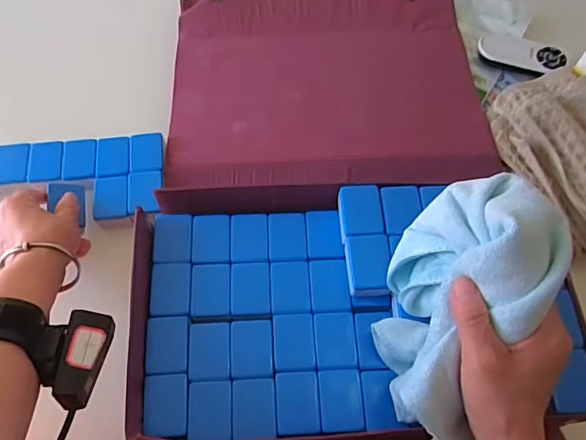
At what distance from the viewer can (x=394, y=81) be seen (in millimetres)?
579

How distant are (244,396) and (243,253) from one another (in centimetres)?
12.9

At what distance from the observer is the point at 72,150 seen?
0.51 metres

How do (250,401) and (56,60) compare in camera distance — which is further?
(56,60)

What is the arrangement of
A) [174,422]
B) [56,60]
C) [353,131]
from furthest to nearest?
[56,60] > [353,131] > [174,422]

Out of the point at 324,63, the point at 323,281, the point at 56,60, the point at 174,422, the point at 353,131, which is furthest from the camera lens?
the point at 56,60

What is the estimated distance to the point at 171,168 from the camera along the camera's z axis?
50.8 centimetres

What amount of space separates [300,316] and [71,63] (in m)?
0.62

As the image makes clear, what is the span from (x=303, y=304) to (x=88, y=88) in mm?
574

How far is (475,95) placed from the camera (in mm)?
575

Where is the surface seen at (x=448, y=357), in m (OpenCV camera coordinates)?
(0.103, 0.092, 0.293)

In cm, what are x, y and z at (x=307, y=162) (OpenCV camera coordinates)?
(1.7, -6.2, 51.4)

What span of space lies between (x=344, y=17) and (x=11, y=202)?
47.3cm

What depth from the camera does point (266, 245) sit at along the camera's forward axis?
42.6cm

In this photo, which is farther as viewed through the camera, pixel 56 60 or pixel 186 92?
pixel 56 60

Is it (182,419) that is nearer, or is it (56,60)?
(182,419)

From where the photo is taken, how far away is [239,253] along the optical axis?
1.382 ft

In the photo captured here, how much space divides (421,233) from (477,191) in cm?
5.9

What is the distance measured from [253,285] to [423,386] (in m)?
0.18

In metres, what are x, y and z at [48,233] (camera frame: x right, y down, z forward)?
(-0.207, 0.013, 0.382)

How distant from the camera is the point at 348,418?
13.89 inches

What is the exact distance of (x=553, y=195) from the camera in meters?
0.50

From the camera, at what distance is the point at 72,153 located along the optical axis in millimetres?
507
